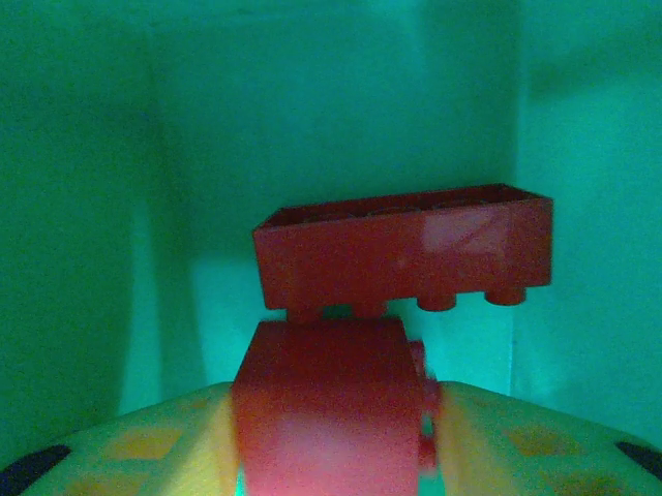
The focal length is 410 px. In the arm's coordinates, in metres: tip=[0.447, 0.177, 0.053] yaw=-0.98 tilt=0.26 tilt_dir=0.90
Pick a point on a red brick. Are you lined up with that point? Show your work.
Red brick: at (321, 381)
Where the gripper would land: (338, 402)
Offset right in the image ≈ -0.003 m
Offset up in the image ≈ 0.008 m
Image right, in the arm's axes = (cos(yaw), sin(yaw)) = (cos(-0.98), sin(-0.98)) = (0.557, -0.830)
Image up, in the arm's axes = (-sin(yaw), cos(yaw)) = (0.830, 0.557)
Move = offset right * image right + offset up * image up = -0.003 * (0.557, -0.830) + 0.008 * (0.830, 0.557) = (0.005, 0.007) m
Goal = tip + move = (0.447, 0.177) + (0.005, 0.007) = (0.452, 0.184) m
Distance to move = sqrt(0.005^2 + 0.007^2) = 0.009 m
Lined up (within 0.02 m)? 0.009 < 0.02, so yes
